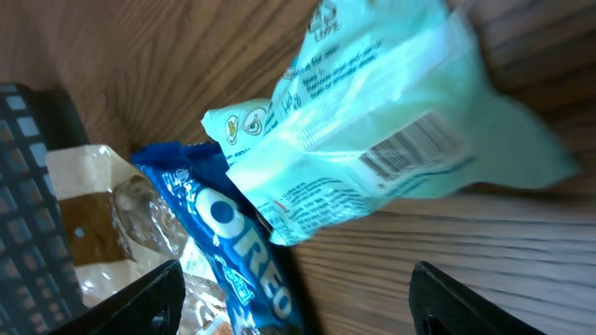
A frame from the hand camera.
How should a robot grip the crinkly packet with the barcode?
Pinch it gently, without crushing the contents.
Point (384,259) to the packet seen at (372,121), how far? Round it.
roughly 9 centimetres
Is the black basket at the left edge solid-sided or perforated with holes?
Its side is perforated with a grid of holes.
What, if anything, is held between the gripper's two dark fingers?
The gripper isn't holding anything between its fingers.
